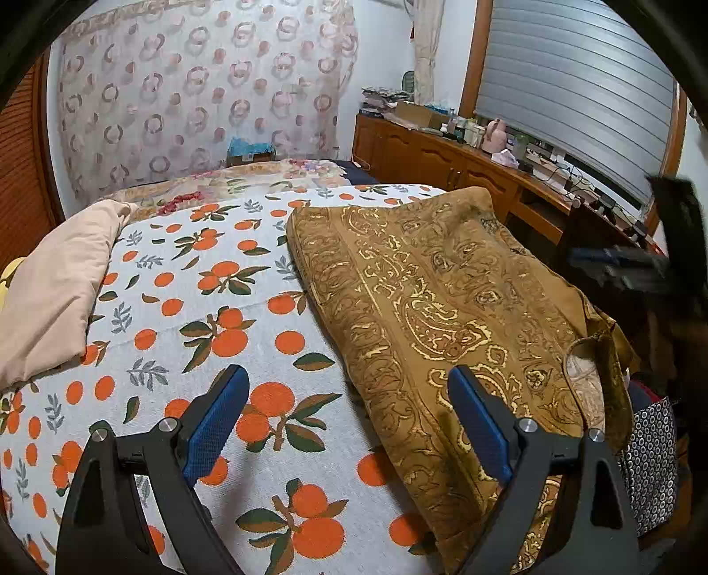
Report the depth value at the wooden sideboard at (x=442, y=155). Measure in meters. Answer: 1.330m or so.
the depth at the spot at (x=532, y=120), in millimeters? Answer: The depth is 1103mm.
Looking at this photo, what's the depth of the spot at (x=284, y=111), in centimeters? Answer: Its depth is about 158.7cm.
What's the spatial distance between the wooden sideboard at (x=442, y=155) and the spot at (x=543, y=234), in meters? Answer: approx 0.724m
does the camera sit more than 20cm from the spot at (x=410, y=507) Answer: No
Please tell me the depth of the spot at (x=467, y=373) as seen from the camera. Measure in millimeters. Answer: Maybe 101mm.
